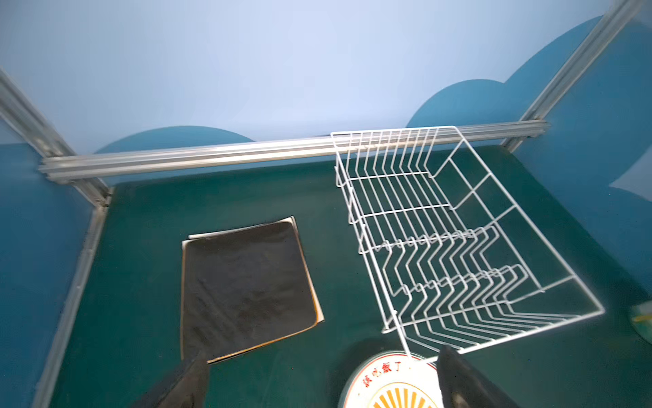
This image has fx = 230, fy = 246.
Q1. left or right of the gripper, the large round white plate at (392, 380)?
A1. right

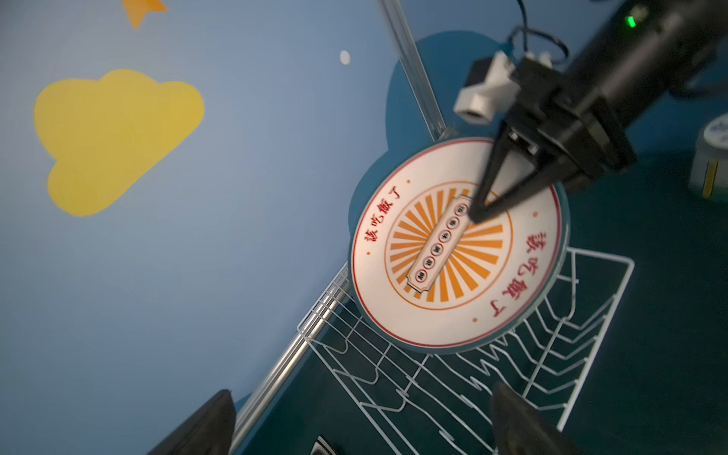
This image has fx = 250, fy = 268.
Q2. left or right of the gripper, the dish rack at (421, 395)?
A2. right

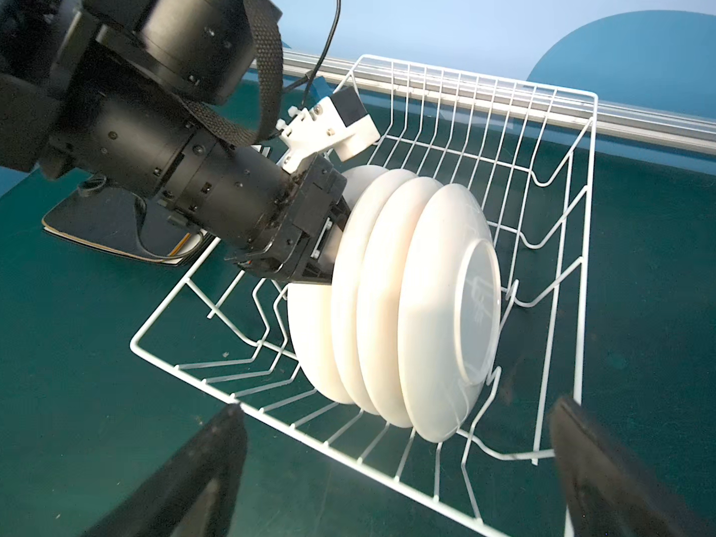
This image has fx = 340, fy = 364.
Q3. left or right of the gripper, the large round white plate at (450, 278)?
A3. right

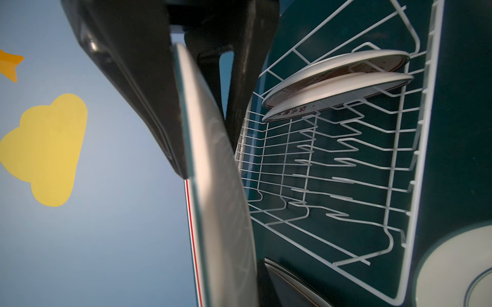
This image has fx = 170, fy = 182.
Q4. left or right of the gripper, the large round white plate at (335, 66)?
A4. right

